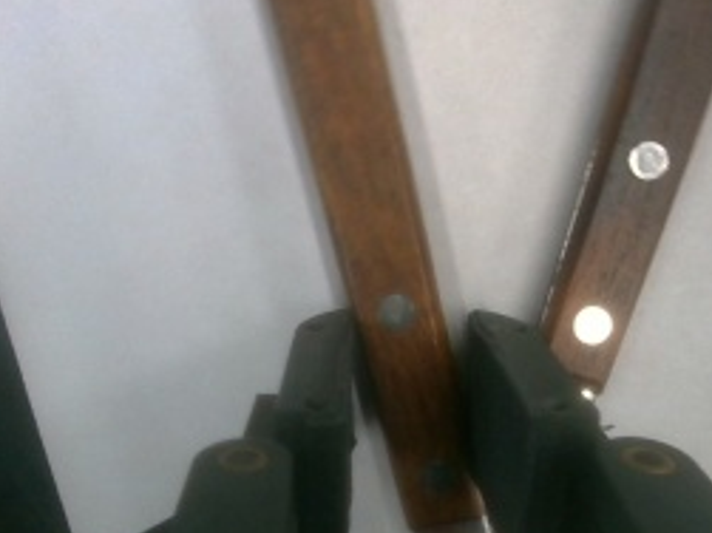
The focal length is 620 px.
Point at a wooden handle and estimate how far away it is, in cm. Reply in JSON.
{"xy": [693, 7], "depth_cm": 9.7}
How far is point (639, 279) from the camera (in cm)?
10.6
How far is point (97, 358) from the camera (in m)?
0.113
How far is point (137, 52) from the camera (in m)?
0.105
